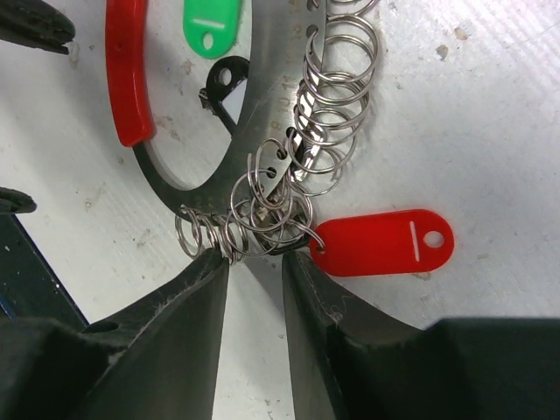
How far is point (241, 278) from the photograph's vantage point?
6.50 inches

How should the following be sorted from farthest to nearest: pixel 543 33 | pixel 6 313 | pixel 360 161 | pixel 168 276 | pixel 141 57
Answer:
pixel 6 313, pixel 168 276, pixel 141 57, pixel 360 161, pixel 543 33

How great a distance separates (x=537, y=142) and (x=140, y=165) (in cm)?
14.8

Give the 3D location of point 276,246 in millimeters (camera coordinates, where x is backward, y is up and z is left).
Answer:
(-149, -14, 1)

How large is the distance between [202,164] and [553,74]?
0.392 feet

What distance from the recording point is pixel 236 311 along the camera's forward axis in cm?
17.1

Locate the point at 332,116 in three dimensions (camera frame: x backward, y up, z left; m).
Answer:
(-0.129, 0.031, -0.017)

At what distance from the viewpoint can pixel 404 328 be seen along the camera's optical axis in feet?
0.25

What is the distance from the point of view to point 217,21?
134 millimetres

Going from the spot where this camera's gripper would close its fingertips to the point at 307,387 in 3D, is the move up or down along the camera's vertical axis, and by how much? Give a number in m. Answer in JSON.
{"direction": "down", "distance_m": 0.022}

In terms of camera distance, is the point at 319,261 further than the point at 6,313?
No

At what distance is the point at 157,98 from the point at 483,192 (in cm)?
12.7

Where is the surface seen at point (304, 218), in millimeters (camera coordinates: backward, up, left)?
(-142, -3, -9)

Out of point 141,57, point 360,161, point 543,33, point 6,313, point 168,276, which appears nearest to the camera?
point 543,33

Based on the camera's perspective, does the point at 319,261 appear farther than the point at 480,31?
Yes

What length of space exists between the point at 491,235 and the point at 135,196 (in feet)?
0.48

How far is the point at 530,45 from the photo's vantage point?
10.6cm

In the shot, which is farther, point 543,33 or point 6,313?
point 6,313

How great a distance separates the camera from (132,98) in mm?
155

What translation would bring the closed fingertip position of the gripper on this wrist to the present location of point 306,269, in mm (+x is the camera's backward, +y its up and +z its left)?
(34, 0, -18)

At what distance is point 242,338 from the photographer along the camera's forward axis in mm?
174

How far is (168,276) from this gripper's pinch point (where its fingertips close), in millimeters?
57

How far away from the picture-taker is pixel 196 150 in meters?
0.16

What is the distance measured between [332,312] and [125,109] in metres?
0.12

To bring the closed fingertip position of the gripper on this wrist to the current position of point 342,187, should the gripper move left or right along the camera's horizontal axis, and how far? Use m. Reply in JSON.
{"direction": "right", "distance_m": 0.032}

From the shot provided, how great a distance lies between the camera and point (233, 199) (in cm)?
15.0

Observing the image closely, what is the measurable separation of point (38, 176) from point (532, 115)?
0.731 ft
